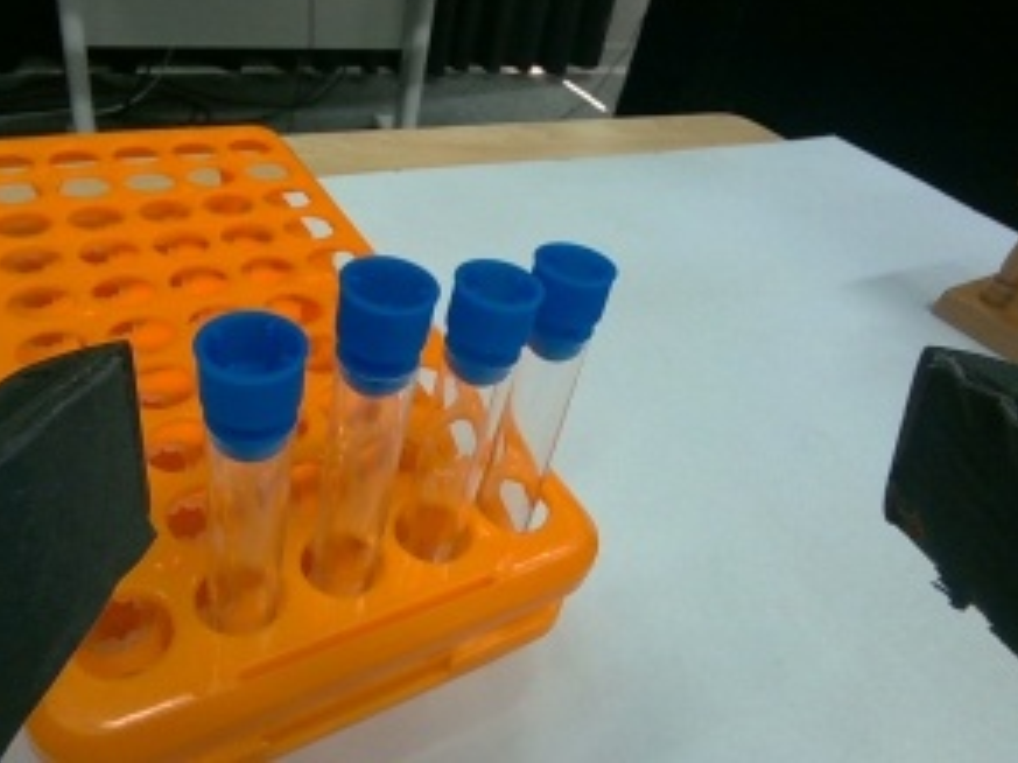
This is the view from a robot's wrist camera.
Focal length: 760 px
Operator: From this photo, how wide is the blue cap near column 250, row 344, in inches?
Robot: 0.6 inches
